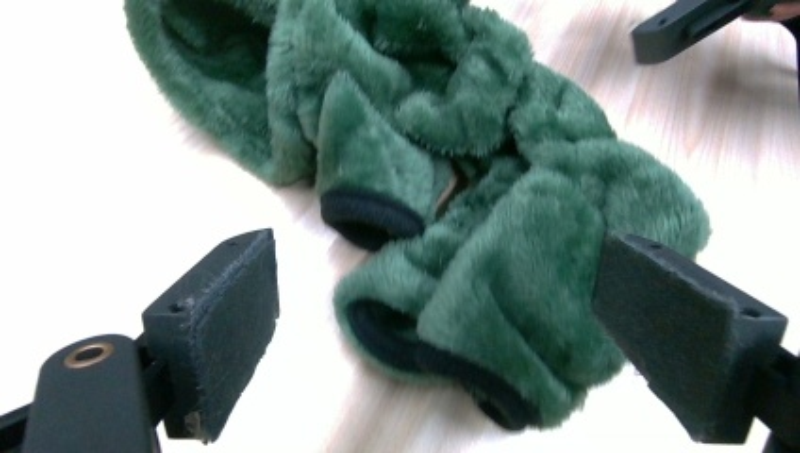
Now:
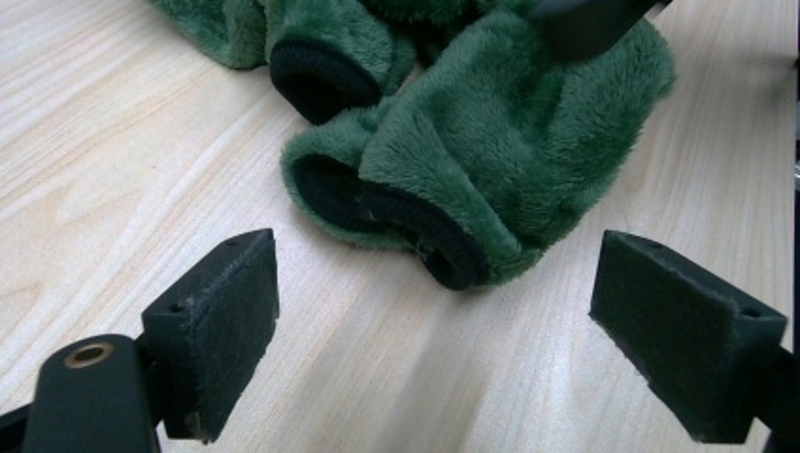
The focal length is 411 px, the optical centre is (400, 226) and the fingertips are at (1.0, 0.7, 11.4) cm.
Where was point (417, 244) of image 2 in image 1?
[471, 391]
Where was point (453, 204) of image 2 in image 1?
[512, 371]
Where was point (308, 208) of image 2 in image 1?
[362, 346]
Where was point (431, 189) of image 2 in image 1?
[490, 357]
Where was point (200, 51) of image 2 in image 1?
[243, 166]
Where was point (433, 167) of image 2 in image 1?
[491, 333]
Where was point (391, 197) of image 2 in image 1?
[451, 360]
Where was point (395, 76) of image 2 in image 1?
[435, 199]
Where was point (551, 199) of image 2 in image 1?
[600, 357]
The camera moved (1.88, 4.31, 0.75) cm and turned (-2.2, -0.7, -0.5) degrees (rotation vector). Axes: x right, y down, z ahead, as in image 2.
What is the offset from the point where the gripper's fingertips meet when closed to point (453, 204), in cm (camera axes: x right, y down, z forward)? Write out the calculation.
Same point in image 1: (512, 371)
Lens distortion: small
Without the rotation = (512, 371) rotated by (2.2, 0.7, 0.5) degrees = (515, 355)
Parallax in y = 355 - 204 = 151 px
Pixels from centre = 355 - 226 = 129 px
Depth = (focal length × move down - pixels from centre × move ahead) / parallax = (411 × 4.31 - 129 × 0.75) / 151 = (1771.41 - 96.75) / 151 = 1674.66 / 151 = 11.1 cm
Right of the camera = (x - centre x) × depth / focal length = (453 - 400) × 11.1 / 411 = 1.4 cm
Down from the camera = (y - centre y) × depth / focal length = (204 - 226) × 11.1 / 411 = -0.6 cm
Offset = (right, down, depth) - fingertips = (1.4, -0.6, 11.1) - (1.0, 0.7, 11.4) = (0.4, -1.3, -0.3) cm
Between the fingers? maybe
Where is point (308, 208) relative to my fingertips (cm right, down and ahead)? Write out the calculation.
Same point in image 1: (362, 346)
Lens distortion: small
Without the rotation = (362, 346) rotated by (2.2, 0.7, 0.5) degrees = (366, 329)
Parallax in y = 329 - 208 = 121 px
Pixels from centre = 329 - 226 = 103 px
Depth = (focal length × move down - pixels from centre × move ahead) / parallax = (411 × 4.31 - 103 × 0.75) / 121 = (1771.41 - 77.25) / 121 = 1694.16 / 121 = 14.0 cm
Right of the camera = (x - centre x) × depth / focal length = (308 - 400) × 14.0 / 411 = -3.1 cm
Down from the camera = (y - centre y) × depth / focal length = (208 - 226) × 14.0 / 411 = -0.6 cm
Offset = (right, down, depth) - fingertips = (-3.1, -0.6, 14.0) - (1.0, 0.7, 11.4) = (-4.1, -1.3, 2.6) cm
Between the fingers? no
